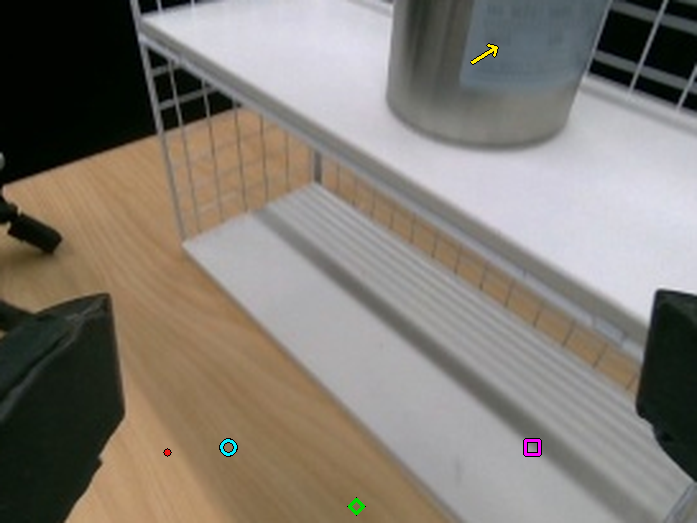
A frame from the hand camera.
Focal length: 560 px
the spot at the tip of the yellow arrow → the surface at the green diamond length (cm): 26
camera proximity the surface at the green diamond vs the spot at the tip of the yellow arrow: spot at the tip of the yellow arrow
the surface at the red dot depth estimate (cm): 35
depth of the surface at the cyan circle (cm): 35
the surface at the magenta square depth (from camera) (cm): 35
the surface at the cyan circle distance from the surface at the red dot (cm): 4
